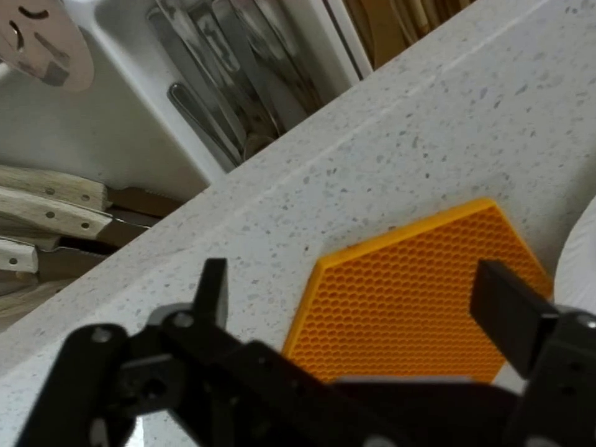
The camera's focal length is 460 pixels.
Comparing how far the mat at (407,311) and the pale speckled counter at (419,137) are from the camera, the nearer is the pale speckled counter.
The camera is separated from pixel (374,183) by 22.0 cm.
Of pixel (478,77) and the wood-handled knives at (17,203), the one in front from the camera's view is pixel (478,77).
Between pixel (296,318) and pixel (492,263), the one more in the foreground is pixel (492,263).
